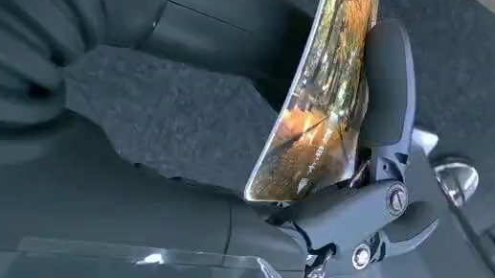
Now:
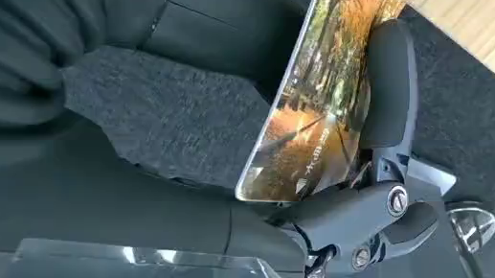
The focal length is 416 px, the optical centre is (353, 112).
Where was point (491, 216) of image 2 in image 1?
[473, 170]
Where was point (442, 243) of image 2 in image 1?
[433, 199]
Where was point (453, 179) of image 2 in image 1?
[435, 139]
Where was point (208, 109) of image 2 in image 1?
[193, 96]
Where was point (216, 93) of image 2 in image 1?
[201, 80]
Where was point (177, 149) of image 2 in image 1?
[166, 138]
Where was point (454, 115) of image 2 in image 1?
[431, 77]
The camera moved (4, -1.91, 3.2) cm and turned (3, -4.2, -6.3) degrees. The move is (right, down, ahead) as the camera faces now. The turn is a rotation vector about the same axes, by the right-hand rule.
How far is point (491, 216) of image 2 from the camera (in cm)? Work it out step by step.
Match in image 1: (473, 170)
Lens distortion: small
Corrected for the turn = (473, 170) rotated by (-3, 4.2, 6.3) degrees = (499, 209)
Parallax in x = 499 - 491 = 8 px, too small to triangulate
Depth by eye ≈ 150.3 cm
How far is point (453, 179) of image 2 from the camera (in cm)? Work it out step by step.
Match in image 1: (435, 139)
Lens distortion: small
Corrected for the turn = (435, 139) rotated by (-3, 4.2, 6.3) degrees = (463, 172)
Parallax in x = 463 - 453 = 10 px
Pixels from centre = 463 - 353 = 110 px
Depth = (focal length × move right - pixels from centre × move ahead) / parallax = (416 × 4 - 110 × 3.2) / 10 = (1664 - 352) / 10 = 1312 / 10 = 131.2 cm
